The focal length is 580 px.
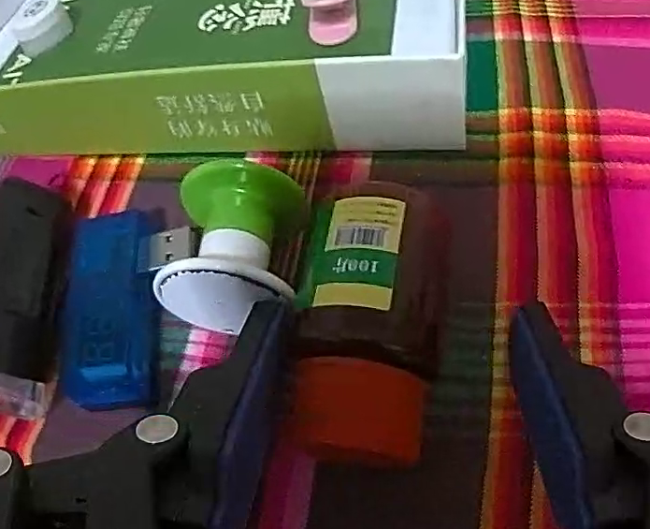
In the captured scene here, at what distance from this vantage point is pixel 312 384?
4.24 inches

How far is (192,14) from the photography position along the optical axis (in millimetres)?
218

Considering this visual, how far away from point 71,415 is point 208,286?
5.8 cm

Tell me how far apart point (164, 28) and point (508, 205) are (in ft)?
0.52

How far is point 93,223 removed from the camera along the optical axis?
0.15 metres

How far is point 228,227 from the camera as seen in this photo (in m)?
0.13

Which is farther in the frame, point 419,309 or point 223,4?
point 223,4

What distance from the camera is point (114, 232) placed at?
0.15 m

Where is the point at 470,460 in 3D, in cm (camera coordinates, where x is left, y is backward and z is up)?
(-3.0, -11.7, -4.3)

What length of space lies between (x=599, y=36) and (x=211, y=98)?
0.438 feet

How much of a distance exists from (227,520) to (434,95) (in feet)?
0.36

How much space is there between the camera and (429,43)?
0.18m

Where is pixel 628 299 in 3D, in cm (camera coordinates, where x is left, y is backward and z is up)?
(-7.3, -12.6, -1.0)

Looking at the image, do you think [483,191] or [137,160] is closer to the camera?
[483,191]

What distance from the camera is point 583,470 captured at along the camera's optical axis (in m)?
0.07

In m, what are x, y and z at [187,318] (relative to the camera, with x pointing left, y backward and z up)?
(0.034, -0.138, -0.014)

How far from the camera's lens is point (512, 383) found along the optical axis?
0.11 meters

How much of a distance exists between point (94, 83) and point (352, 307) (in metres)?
0.10

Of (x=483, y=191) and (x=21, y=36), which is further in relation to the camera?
(x=21, y=36)

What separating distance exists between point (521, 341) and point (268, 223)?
0.06 meters

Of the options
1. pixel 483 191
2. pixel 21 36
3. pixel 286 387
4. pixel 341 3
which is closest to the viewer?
pixel 286 387

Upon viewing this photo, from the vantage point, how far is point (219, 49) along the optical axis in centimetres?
20.2

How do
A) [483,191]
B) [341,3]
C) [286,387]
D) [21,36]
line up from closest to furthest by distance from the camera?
[286,387] < [483,191] < [341,3] < [21,36]
